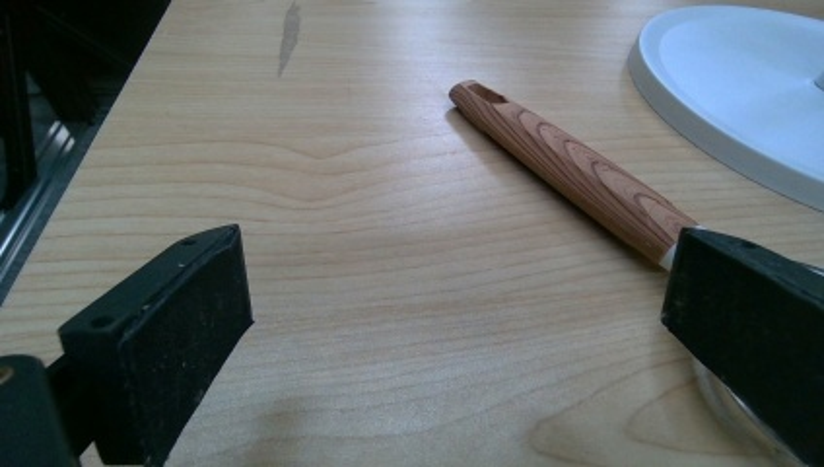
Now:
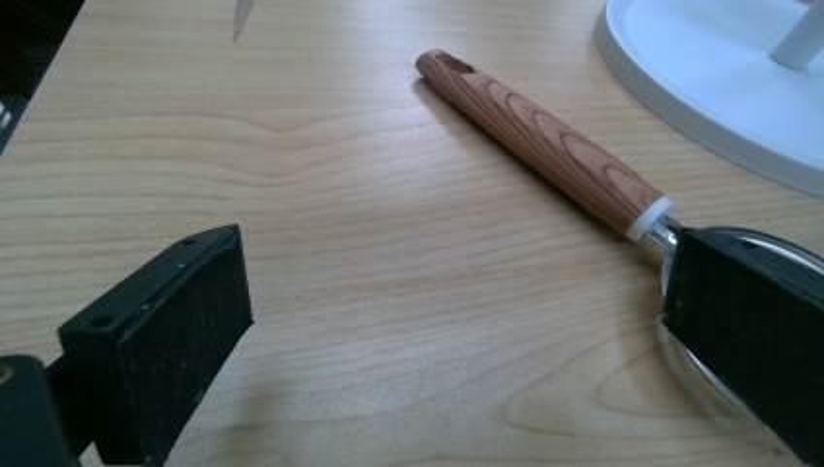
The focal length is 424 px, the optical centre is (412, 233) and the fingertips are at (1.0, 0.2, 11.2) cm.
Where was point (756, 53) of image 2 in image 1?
[800, 80]
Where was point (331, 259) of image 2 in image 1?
[364, 281]
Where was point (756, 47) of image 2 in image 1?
[801, 74]
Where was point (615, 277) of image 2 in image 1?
[647, 306]
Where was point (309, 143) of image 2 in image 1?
[346, 169]
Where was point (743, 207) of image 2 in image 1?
[787, 238]
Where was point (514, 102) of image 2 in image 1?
[545, 131]
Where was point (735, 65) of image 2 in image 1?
[776, 91]
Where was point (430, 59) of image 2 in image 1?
[463, 89]
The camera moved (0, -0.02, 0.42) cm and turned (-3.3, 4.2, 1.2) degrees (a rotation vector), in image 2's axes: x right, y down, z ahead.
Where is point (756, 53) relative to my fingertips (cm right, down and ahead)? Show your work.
Match in image 1: (800, 80)
Lens distortion: small
With the camera's turn undone = (800, 80) rotated by (3.3, -4.2, -1.2) degrees = (751, 55)
Shift in x = 751 - 756 = -5 px, too small to triangulate
Depth ~ 23.9 cm
Right of the camera ~ 19.7 cm
Down from the camera ~ -10.3 cm
Offset = (right, down, depth) - fingertips = (19.7, -10.3, 23.9) - (1.0, 0.2, 11.2) = (18.7, -10.5, 12.7) cm
Would the fingertips close on that exact spot? no
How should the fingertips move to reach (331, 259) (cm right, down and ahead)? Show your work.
Match in image 1: (364, 281)
Lens distortion: small
With the camera's turn undone = (364, 281) rotated by (3.3, -4.2, -1.2) degrees = (333, 258)
Shift in x = 333 - 331 = 2 px, too small to triangulate
Depth ~ 13.2 cm
Right of the camera = (x - centre x) * depth / focal length = (331 - 412) * 13.2 / 424 = -2.5 cm
Down from the camera = (y - centre y) * depth / focal length = (259 - 233) * 13.2 / 424 = 0.8 cm
Offset = (right, down, depth) - fingertips = (-2.5, 0.8, 13.2) - (1.0, 0.2, 11.2) = (-3.5, 0.6, 2.0) cm
Would the fingertips close on that exact spot? no
